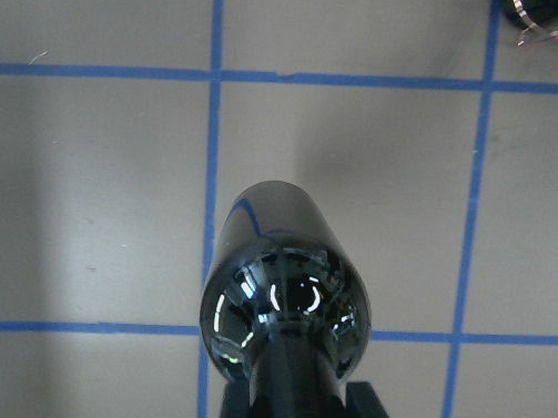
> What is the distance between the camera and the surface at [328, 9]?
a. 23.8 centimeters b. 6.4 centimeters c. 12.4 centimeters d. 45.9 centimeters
d.
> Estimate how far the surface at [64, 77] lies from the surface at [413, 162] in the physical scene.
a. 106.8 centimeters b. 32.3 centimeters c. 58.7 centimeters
b.
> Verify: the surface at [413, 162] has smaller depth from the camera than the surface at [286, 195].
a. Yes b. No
b.
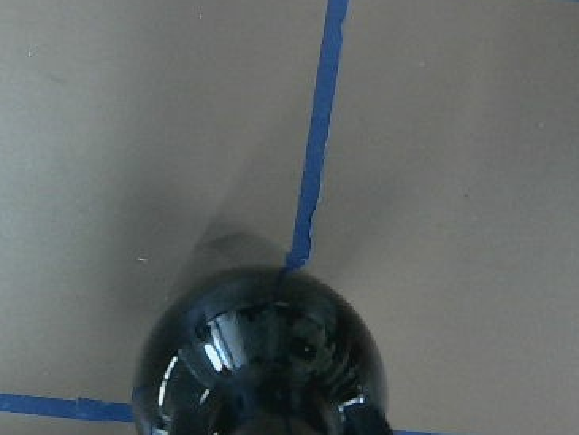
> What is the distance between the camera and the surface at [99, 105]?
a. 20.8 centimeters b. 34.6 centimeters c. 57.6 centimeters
b.
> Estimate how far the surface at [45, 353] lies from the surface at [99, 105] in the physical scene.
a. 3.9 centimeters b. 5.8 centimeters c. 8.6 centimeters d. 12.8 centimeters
d.
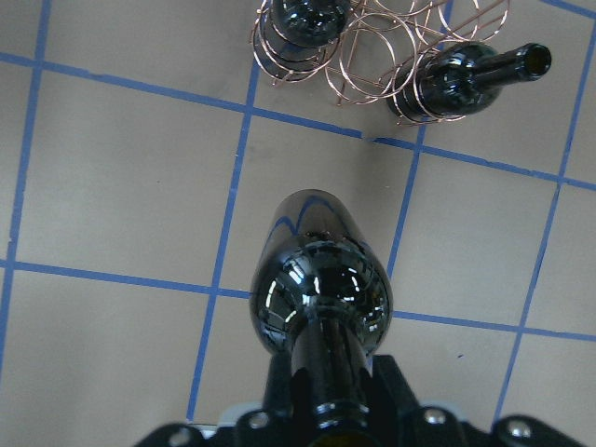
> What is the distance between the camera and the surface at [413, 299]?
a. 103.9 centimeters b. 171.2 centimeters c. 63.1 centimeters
c.
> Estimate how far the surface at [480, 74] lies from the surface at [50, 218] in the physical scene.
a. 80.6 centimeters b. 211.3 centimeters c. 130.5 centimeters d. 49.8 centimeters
d.
